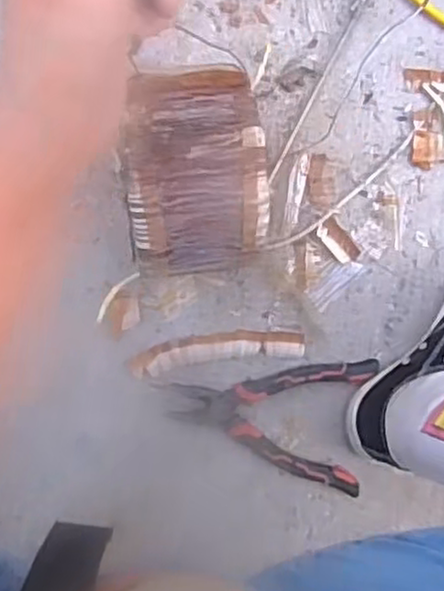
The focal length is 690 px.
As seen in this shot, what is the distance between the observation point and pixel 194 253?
1.681 feet

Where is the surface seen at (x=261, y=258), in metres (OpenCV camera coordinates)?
(0.038, -0.035, 0.647)

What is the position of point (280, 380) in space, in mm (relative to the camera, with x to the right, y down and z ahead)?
(53, 74, 638)

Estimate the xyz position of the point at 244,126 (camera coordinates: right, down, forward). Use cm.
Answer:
(1.6, -11.9, 47.8)

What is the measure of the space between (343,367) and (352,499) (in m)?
0.127

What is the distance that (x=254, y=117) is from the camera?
48.1 centimetres

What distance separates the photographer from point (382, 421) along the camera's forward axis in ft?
1.994

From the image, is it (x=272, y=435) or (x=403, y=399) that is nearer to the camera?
(x=403, y=399)

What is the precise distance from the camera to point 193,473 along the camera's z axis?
65.4cm

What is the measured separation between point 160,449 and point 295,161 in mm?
287

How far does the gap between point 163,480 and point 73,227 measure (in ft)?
0.784

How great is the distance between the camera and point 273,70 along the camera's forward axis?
0.631 meters

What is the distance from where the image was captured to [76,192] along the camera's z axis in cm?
62.5

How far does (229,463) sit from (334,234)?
0.748 feet

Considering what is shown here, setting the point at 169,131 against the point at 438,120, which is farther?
the point at 438,120

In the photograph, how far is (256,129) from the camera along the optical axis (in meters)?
0.477

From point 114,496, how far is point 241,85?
0.382 metres

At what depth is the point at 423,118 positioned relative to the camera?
643 mm

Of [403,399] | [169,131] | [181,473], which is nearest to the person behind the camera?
[169,131]

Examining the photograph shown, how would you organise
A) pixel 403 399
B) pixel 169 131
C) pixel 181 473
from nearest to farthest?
1. pixel 169 131
2. pixel 403 399
3. pixel 181 473

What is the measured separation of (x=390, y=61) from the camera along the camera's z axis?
2.089 feet

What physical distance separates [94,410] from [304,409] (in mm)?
189

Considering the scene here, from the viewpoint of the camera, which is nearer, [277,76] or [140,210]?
[140,210]
